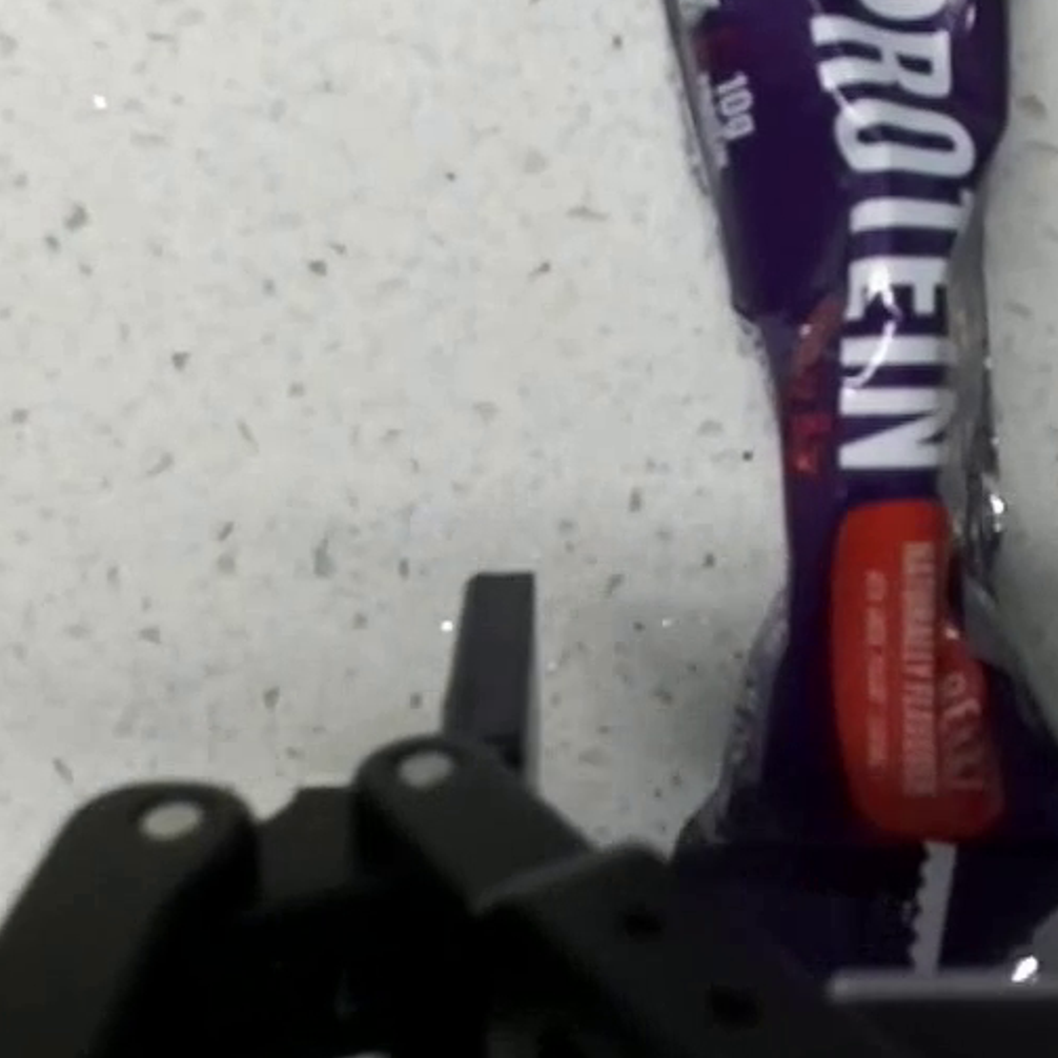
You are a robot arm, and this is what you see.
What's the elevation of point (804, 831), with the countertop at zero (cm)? 3.1 cm.
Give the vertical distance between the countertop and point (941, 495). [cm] 3.3 cm.
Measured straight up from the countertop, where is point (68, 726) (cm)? 0.0 cm.
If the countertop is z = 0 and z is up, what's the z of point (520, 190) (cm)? 0.0 cm.
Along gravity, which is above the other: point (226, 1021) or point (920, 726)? Point (226, 1021).
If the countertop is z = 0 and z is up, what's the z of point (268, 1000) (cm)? 8.7 cm.
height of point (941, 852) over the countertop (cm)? 3.3 cm.
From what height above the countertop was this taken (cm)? 18.8 cm.
